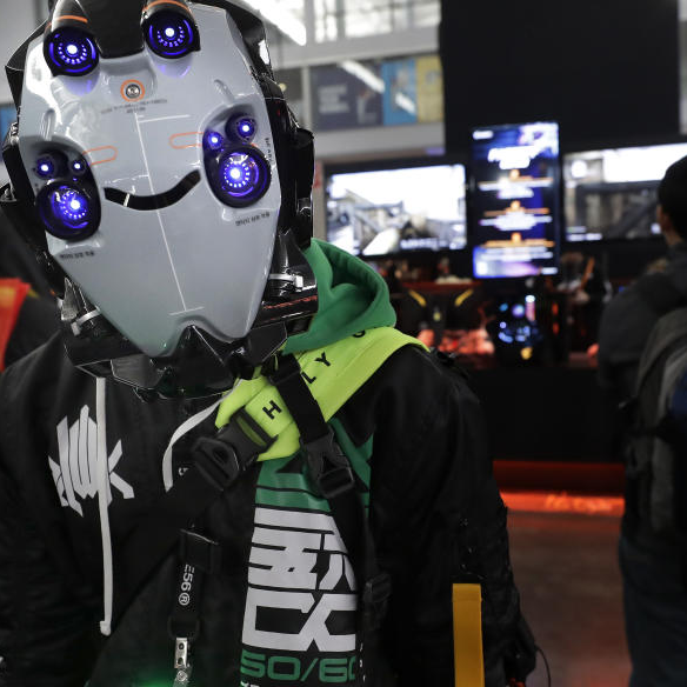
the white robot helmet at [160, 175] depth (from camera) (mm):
716
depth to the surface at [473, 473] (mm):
850
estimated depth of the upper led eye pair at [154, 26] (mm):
734
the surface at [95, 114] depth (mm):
722
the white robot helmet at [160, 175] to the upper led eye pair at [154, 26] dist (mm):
133
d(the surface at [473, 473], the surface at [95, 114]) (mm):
487
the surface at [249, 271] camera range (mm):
745
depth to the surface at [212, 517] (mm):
810
